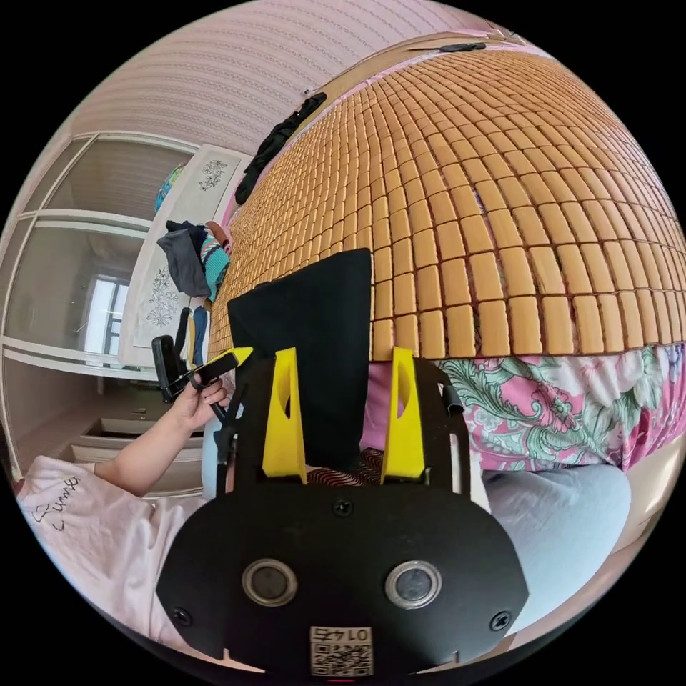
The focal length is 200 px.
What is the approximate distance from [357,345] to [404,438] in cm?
11.4

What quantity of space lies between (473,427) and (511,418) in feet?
0.09

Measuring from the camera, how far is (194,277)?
640 millimetres

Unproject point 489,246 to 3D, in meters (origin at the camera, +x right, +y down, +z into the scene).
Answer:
(0.104, -0.075, 0.112)

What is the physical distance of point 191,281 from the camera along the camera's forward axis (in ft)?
2.13

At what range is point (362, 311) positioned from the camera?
17.5cm

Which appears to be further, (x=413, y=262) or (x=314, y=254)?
(x=314, y=254)

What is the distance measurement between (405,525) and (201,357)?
93.6cm

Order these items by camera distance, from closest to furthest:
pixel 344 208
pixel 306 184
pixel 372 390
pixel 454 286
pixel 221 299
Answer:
pixel 454 286
pixel 372 390
pixel 344 208
pixel 306 184
pixel 221 299

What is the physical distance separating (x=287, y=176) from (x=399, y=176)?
42.6cm

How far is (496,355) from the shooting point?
0.11 m

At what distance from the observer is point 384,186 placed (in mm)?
187

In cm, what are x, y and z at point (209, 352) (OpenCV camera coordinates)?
(-55.5, 1.2, 71.5)

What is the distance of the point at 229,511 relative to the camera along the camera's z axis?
1.56 inches

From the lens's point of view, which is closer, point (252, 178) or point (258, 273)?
point (258, 273)

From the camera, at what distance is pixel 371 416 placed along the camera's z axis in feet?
0.58

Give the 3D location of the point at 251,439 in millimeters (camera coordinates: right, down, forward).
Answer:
(-35, 34, 67)

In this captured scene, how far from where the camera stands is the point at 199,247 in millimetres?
592

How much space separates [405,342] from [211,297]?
2.874 feet

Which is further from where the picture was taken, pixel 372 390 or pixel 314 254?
pixel 314 254

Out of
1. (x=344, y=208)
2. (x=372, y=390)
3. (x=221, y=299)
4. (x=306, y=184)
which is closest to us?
(x=372, y=390)

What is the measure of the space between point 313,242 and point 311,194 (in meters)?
0.14

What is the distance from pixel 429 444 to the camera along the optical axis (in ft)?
0.21
